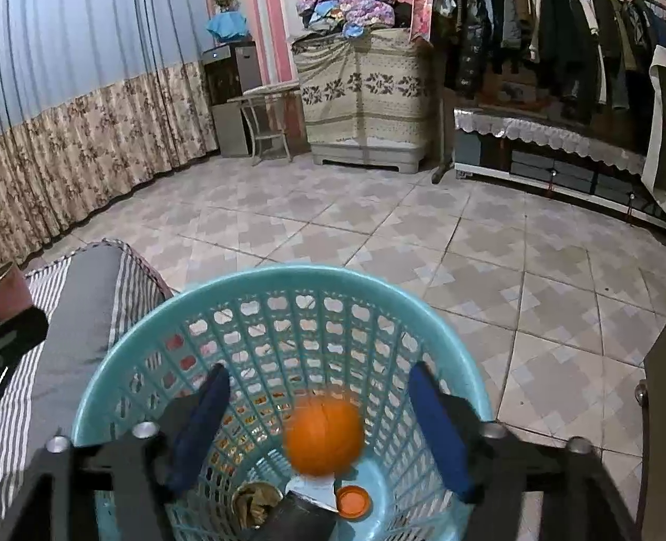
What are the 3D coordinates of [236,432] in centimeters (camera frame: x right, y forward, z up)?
(-10.2, 30.6, -17.4)

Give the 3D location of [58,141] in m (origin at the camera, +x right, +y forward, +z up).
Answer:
(-1.938, 1.542, 0.951)

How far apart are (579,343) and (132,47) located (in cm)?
318.5

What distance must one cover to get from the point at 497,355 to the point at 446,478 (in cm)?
79.5

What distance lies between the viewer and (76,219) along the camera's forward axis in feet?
6.095

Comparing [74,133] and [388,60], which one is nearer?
[388,60]

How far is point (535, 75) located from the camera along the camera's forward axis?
132.5 cm

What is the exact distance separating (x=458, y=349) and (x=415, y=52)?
5.774 feet

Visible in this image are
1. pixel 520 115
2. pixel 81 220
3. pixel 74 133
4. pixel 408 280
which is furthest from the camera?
pixel 81 220

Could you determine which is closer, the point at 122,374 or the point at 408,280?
the point at 122,374

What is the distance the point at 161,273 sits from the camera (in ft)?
3.962

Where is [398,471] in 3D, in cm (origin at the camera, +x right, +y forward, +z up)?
(6.4, 26.0, -18.9)

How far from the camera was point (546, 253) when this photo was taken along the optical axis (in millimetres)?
1075

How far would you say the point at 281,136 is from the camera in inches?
91.45

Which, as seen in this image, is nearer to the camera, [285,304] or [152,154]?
[285,304]

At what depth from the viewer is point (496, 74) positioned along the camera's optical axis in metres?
1.495

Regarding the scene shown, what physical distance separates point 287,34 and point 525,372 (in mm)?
2653

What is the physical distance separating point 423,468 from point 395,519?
0.093m

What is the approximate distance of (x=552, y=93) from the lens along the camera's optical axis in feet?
4.426

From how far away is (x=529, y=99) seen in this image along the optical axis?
1490mm

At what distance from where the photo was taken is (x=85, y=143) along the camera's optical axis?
5.737 feet

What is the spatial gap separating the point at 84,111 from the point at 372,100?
205.2 centimetres

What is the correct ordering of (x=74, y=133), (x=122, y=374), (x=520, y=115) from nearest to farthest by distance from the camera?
1. (x=122, y=374)
2. (x=520, y=115)
3. (x=74, y=133)
